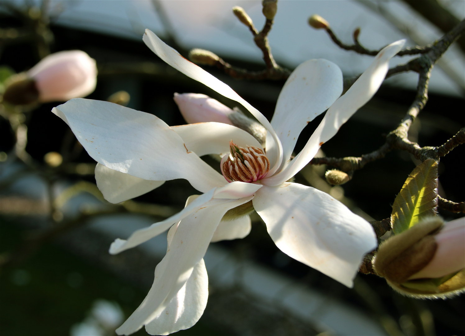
<question>From where the camera stands, is the brown bud casing near (407, 251) or the flower center closer?</question>
<answer>The brown bud casing</answer>
<question>From where the camera stands, is the green leaf near (416, 197) or the spot at pixel (326, 76) closer?</question>
<answer>The green leaf near (416, 197)</answer>
<question>From where the camera stands, is the spot at pixel (365, 242) or the spot at pixel (281, 124) closer?</question>
<answer>The spot at pixel (365, 242)</answer>
<question>Distance between the curved white petal near (135, 142) and the spot at pixel (365, 242) please</question>
<answer>0.085 m</answer>
<question>What's the camera's distance to the curved white petal near (135, 142)?</question>
<answer>0.189 m</answer>
<question>Depth of the spot at pixel (212, 209) from the viewer?</question>
<answer>0.188 m</answer>
<question>Tell me the distance between the green leaf near (416, 197) and the flower center near (244, 164).</question>
<answer>0.064 m</answer>
